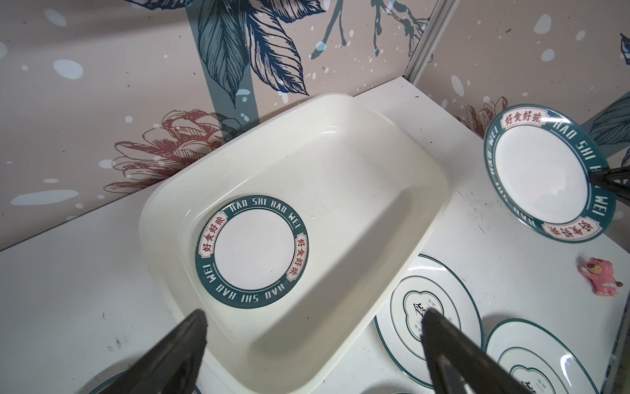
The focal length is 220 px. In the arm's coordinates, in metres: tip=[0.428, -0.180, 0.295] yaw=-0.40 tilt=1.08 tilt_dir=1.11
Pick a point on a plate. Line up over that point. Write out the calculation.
Plate: at (541, 155)
Where the gripper would land: (289, 346)
Offset right in the image ~ 0.330 m
Offset up in the image ~ 0.199 m
Image right, in the arm's axes = (cos(yaw), sin(yaw)) = (cos(-0.40), sin(-0.40)) = (0.921, -0.389)
Image up, in the arm's axes = (-sin(yaw), cos(yaw)) = (0.389, 0.921)
Move = offset right * image right + offset up * image up = 0.330 * (0.921, -0.389) + 0.199 * (0.389, 0.921) = (0.381, 0.055) m
New position = tip + move = (0.428, -0.180) + (0.381, 0.055) = (0.809, -0.125) m
Length of the move = sqrt(0.381**2 + 0.055**2) = 0.385 m
Already lined up (within 0.02 m)? 0.385 >= 0.02, so no
